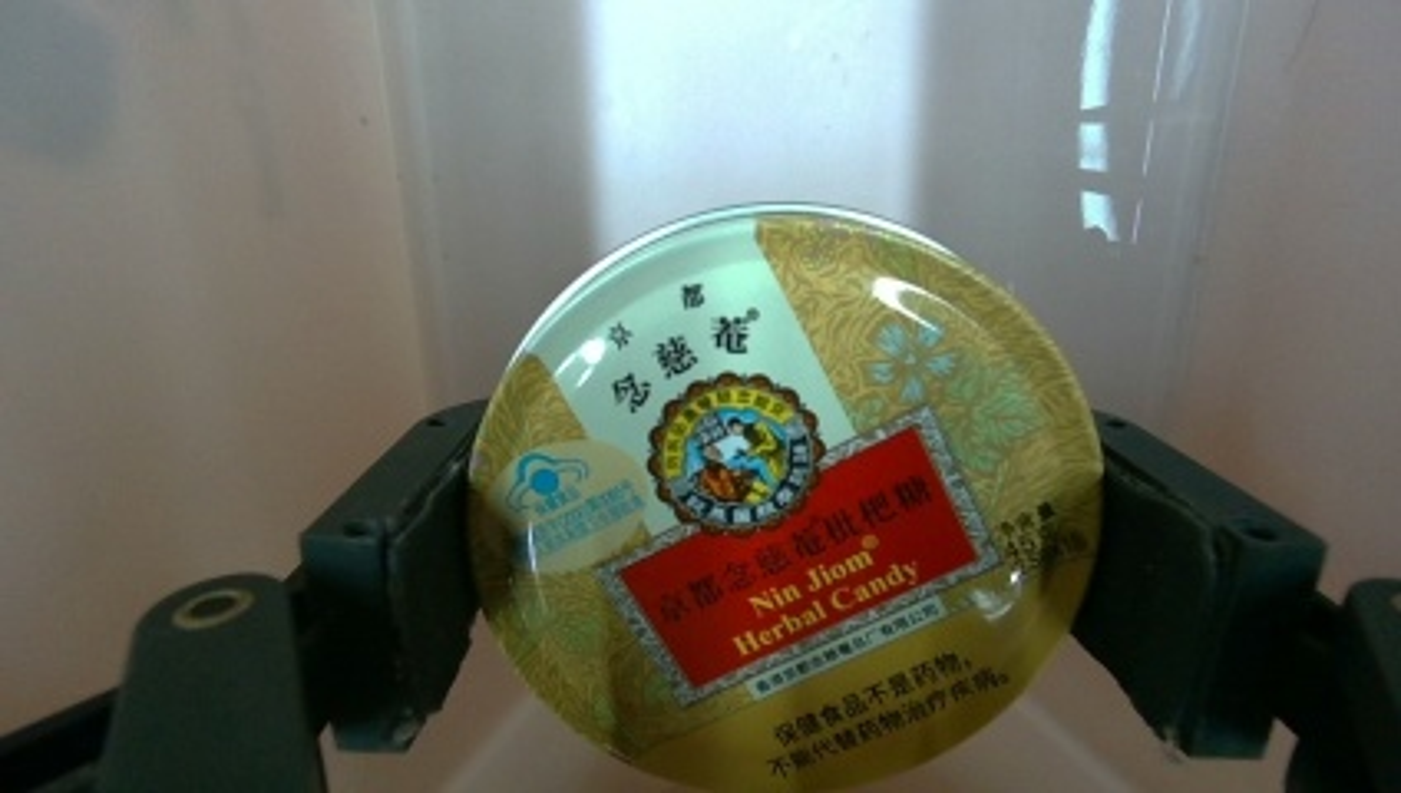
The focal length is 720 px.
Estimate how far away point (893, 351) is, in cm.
6.5
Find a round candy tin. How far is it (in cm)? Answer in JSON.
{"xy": [784, 527], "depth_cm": 6.9}
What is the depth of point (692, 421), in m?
0.07
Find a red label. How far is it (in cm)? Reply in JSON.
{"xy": [738, 596], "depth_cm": 7.0}
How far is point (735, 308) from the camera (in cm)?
6.4
